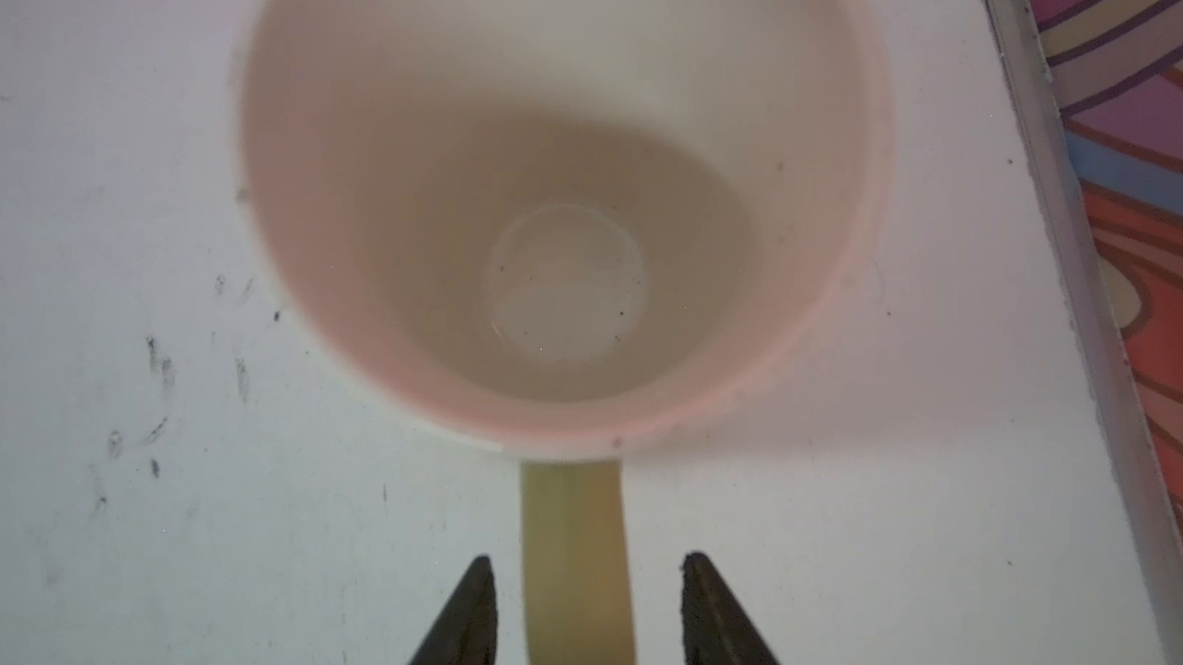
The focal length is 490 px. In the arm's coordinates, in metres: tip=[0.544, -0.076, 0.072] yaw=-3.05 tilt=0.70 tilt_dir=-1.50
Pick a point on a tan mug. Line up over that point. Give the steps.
Tan mug: at (567, 321)
Going straight down, the gripper lands at: (575, 582)
Offset right in the picture ≈ -0.002 m
Offset up in the picture ≈ 0.058 m
Picture right, in the arm's axes = (cos(yaw), sin(yaw)) = (cos(-3.05), sin(-3.05)) = (-0.996, -0.091)
Picture up, in the arm's axes = (-sin(yaw), cos(yaw)) = (0.091, -0.996)
Move = offset right × picture right + offset up × picture up = -0.002 × (-0.996, -0.091) + 0.058 × (0.091, -0.996) = (0.007, -0.058) m
Goal = tip + move = (0.544, -0.076) + (0.007, -0.058) = (0.551, -0.134) m
Distance to move = √(0.007² + (-0.058)²) = 0.058 m
Lined up already (within 0.02 m)? 0.058 ≥ 0.02, so no
